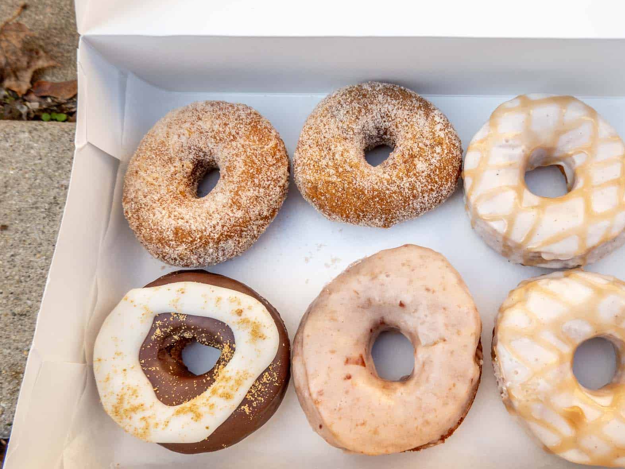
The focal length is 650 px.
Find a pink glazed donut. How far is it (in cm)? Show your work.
Location: (351, 366)
Endpoints: (346, 448), (434, 251)
Apparent size = sqrt((434 - 346)^2 + (448 - 251)^2) = 216 px
Actual size: about 9.1 cm
Depth = focal length * actual size / apparent size = 650 * 9.1 / 216 = 27.4 cm
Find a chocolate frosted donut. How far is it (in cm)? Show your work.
Location: (163, 373)
Endpoints: (93, 371), (289, 352)
Apparent size = sqrt((289 - 93)^2 + (371 - 352)^2) = 197 px
Actual size: about 8.6 cm
Depth = focal length * actual size / apparent size = 650 * 8.6 / 197 = 28.4 cm
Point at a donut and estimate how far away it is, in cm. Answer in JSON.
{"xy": [615, 406], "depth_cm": 27.3}
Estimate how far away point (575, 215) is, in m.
0.285
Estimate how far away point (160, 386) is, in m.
0.281
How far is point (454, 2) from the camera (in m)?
0.272
